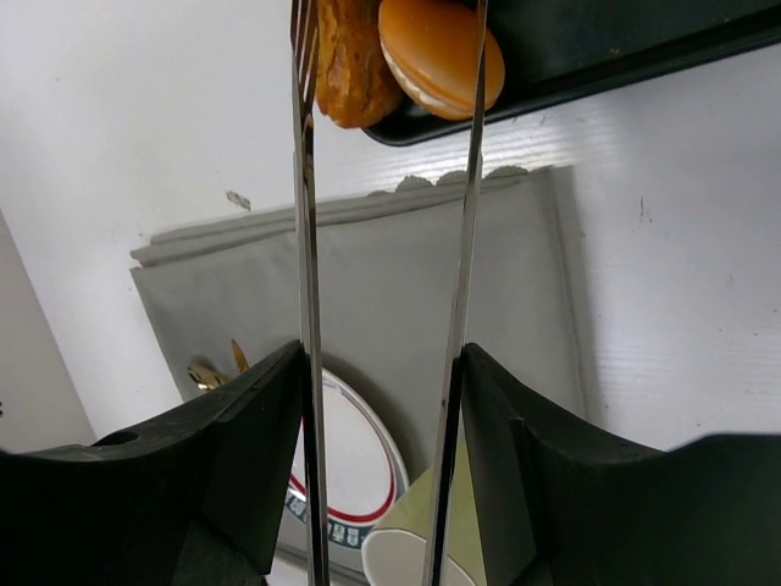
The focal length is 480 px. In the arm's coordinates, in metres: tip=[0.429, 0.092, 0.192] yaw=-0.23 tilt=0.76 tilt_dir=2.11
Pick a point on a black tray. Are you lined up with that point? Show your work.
Black tray: pixel (568, 49)
Going straight down, the gripper lands at: (539, 248)
Error right in the image ≈ -0.002 m
Error up in the image ≈ 0.102 m
Image right, in the arm's axes = (cos(yaw), sin(yaw)) = (cos(-0.23), sin(-0.23)) = (0.974, -0.228)
Image up, in the arm's axes = (-sin(yaw), cos(yaw)) = (0.228, 0.974)
Move = error right × image right + error up × image up = -0.002 × (0.974, -0.228) + 0.102 × (0.228, 0.974) = (0.021, 0.100) m
Target = tip + move = (0.429, 0.092) + (0.021, 0.100) = (0.450, 0.192) m
Length of the move = √(0.021² + 0.100²) = 0.102 m
Lined up (within 0.02 m)? 0.102 ≥ 0.02, so no
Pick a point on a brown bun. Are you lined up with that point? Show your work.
Brown bun: pixel (430, 36)
Going straight down, the gripper lands at: (539, 248)
Error right in the image ≈ -0.056 m
Error up in the image ≈ 0.106 m
Image right, in the arm's axes = (cos(yaw), sin(yaw)) = (cos(-0.23), sin(-0.23)) = (0.974, -0.228)
Image up, in the arm's axes = (-sin(yaw), cos(yaw)) = (0.228, 0.974)
Move = error right × image right + error up × image up = -0.056 × (0.974, -0.228) + 0.106 × (0.228, 0.974) = (-0.030, 0.116) m
Target = tip + move = (0.429, 0.092) + (-0.030, 0.116) = (0.399, 0.208) m
Length of the move = √((-0.030)² + 0.116²) = 0.120 m
Lined up (within 0.02 m)? 0.120 ≥ 0.02, so no
